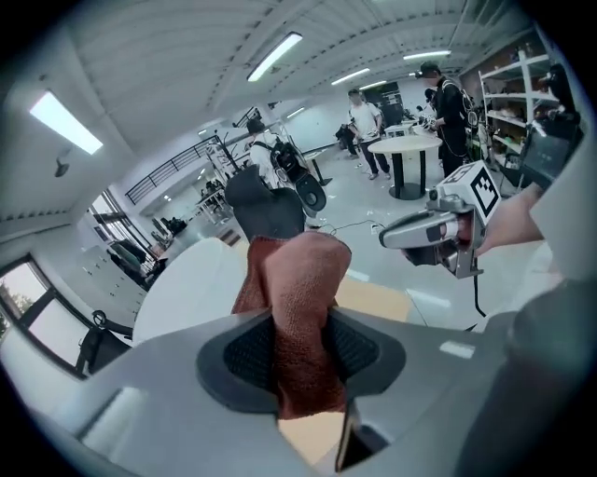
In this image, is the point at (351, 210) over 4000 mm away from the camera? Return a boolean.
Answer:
false
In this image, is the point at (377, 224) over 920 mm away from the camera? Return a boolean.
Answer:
true
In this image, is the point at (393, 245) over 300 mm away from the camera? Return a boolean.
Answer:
false
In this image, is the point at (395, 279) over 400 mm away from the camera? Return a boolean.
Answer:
true
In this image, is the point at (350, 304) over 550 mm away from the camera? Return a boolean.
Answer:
false
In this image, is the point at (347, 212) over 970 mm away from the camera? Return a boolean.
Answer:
true
